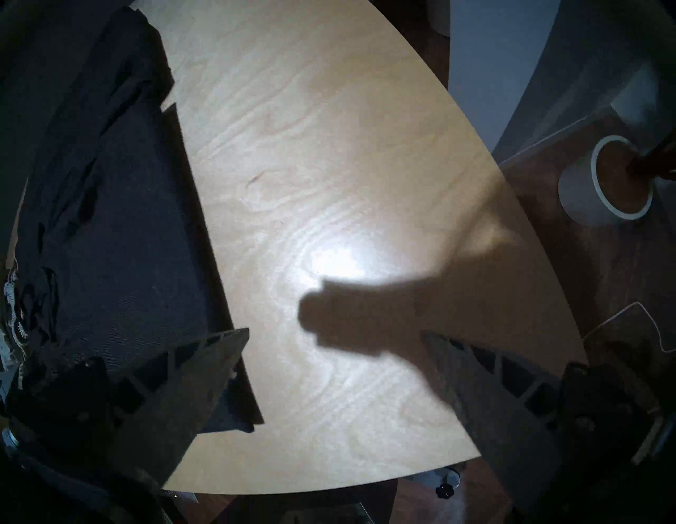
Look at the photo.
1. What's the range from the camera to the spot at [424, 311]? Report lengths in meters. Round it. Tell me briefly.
The spot at [424, 311] lies at roughly 0.13 m from the camera.
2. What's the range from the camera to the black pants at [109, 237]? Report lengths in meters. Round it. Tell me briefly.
The black pants at [109, 237] lies at roughly 0.19 m from the camera.
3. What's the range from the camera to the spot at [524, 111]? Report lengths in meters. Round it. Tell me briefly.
The spot at [524, 111] lies at roughly 0.43 m from the camera.
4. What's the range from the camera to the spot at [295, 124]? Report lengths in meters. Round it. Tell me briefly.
The spot at [295, 124] lies at roughly 0.15 m from the camera.
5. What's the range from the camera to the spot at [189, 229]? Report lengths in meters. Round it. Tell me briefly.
The spot at [189, 229] lies at roughly 0.16 m from the camera.
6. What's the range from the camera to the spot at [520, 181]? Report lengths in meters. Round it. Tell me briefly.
The spot at [520, 181] lies at roughly 0.78 m from the camera.
